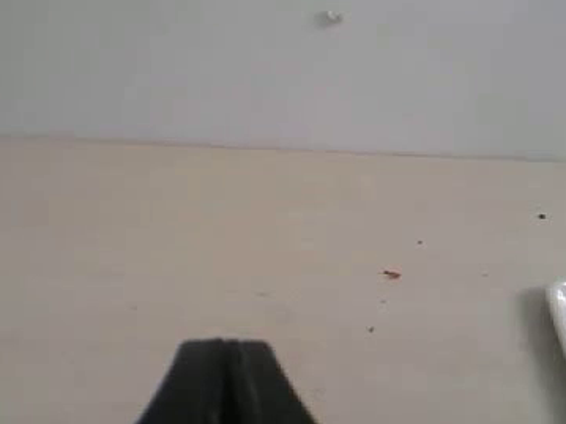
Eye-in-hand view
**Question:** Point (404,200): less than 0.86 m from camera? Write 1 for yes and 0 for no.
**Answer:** 1

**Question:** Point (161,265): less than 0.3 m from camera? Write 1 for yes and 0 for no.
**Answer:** 0

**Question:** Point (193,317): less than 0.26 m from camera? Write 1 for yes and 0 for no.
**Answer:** 0

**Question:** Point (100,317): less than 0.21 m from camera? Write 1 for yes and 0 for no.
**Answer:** 0

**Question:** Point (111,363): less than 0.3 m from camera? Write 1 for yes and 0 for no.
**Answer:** 0

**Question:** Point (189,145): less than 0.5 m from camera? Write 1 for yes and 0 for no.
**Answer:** 0

